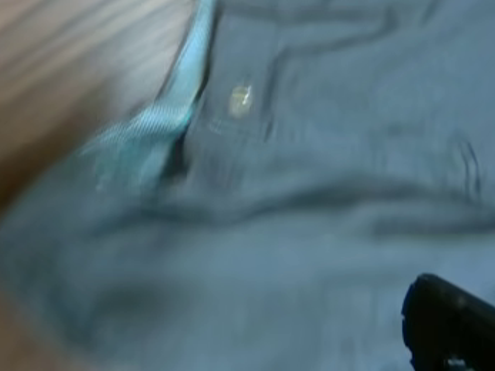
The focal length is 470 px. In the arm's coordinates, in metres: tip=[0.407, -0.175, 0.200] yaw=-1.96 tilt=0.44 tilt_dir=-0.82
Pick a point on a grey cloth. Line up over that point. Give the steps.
Grey cloth: at (420, 141)
Spot straight below the gripper: (124, 159)
Gap right in the picture ≈ 0.213 m
Gap up in the picture ≈ 0.010 m
Picture right, in the arm's axes = (cos(yaw), sin(yaw)) = (cos(-1.96), sin(-1.96)) = (-0.379, -0.925)
Picture up, in the arm's axes = (-sin(yaw), cos(yaw)) = (0.925, -0.379)
Move = gap right * picture right + gap up * picture up = 0.213 * (-0.379, -0.925) + 0.010 * (0.925, -0.379) = (-0.071, -0.201) m
Target = tip + move = (0.407, -0.175) + (-0.071, -0.201) = (0.336, -0.376) m
Distance to move = sqrt((-0.071)^2 + (-0.201)^2) = 0.213 m
Lined up before moving (within 0.02 m)? 0.213 >= 0.02, so no
